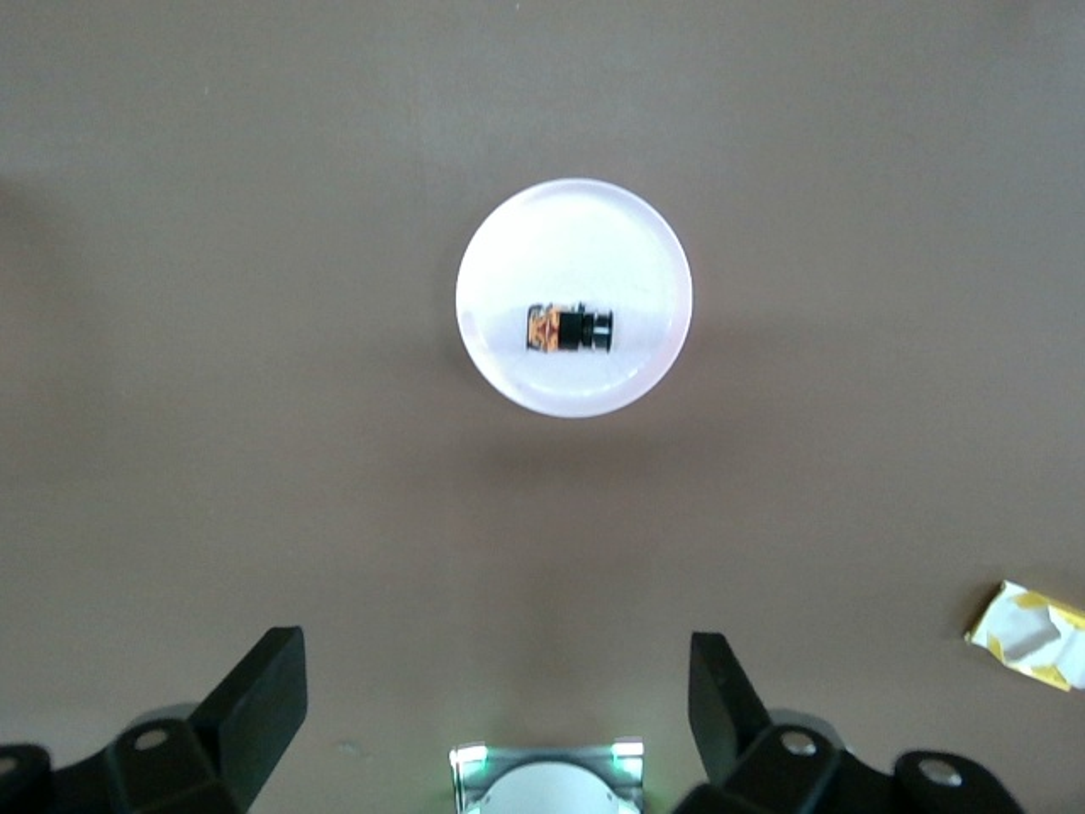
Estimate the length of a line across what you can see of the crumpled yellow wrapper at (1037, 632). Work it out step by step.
True span ≈ 7.3 cm
Edges: (1020, 671), (1052, 600)
Span in pixels = √((1052 - 1020)² + (671 - 600)²) = 78 px
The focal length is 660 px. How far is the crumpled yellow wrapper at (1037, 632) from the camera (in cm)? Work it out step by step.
Distance = focal length × true span / span in pixels = 660 × 7.3 / 78 = 61.8 cm
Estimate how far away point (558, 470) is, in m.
0.570
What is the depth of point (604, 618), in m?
0.611
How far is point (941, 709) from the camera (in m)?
0.637
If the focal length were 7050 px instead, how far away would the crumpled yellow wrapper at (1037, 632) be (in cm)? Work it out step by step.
Distance = focal length × true span / span in pixels = 7050 × 7.3 / 78 = 659.8 cm
